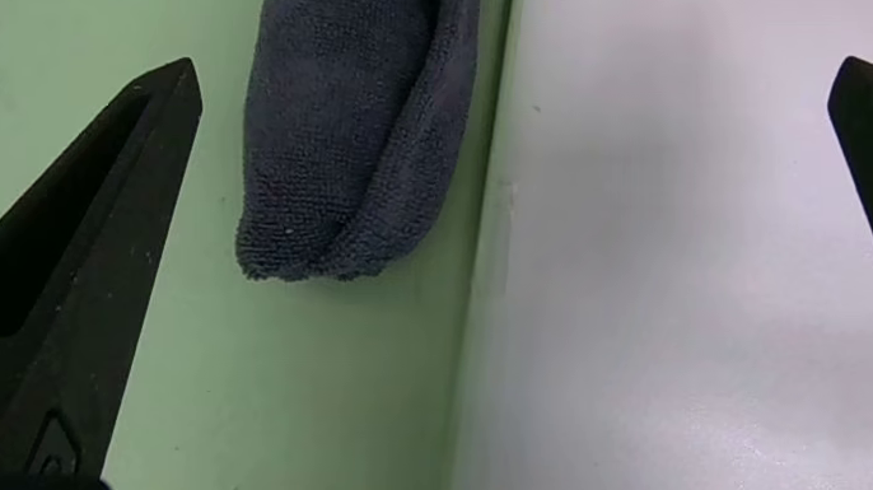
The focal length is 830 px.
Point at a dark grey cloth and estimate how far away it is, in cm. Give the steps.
Position in the image: (368, 24)
Opposite edges: (263, 12), (476, 50)
Size in the image = √((476 - 263)² + (50 - 12)²) = 216 px
Physical size ≈ 5.2 cm
Depth = focal length · physical size / size in the image = 830 · 5.2 / 216 = 20.0 cm
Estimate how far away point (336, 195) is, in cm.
18.5
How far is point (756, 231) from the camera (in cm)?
21.7
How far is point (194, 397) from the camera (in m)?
0.230
